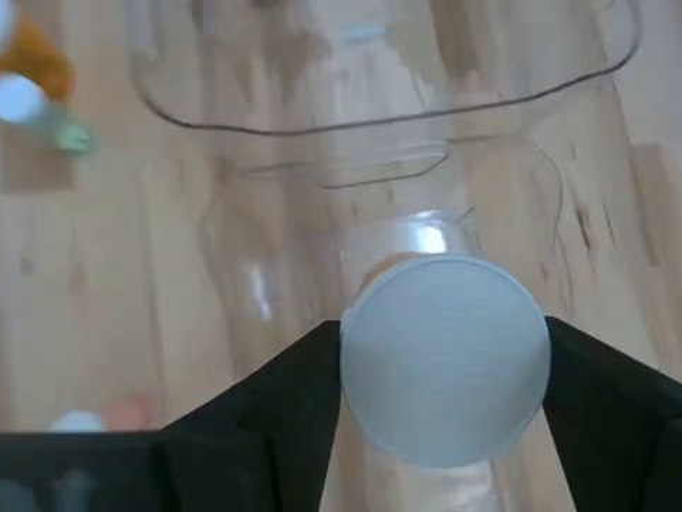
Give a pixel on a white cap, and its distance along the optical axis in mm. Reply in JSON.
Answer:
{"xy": [444, 354], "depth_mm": 93}

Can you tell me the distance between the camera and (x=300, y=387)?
0.082m

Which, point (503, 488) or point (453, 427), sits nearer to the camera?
point (453, 427)

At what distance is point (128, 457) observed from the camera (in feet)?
0.132

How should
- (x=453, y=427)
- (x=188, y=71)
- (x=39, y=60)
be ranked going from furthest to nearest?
1. (x=188, y=71)
2. (x=39, y=60)
3. (x=453, y=427)

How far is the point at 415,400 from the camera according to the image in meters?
0.094

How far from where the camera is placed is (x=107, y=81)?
12.99 inches

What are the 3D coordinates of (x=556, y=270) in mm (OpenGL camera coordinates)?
(156, -11, -322)

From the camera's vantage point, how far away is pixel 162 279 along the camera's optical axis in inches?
12.35

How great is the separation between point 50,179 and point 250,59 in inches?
6.21

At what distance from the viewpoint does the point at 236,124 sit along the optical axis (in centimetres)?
32.9

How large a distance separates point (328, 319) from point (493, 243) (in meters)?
0.128

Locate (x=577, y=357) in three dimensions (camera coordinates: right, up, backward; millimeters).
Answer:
(42, -18, -79)

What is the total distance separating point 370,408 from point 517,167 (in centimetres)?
28.6

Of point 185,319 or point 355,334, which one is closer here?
point 355,334

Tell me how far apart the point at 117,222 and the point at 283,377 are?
281 millimetres

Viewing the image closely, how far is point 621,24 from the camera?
1.155 ft

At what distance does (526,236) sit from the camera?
1.066ft
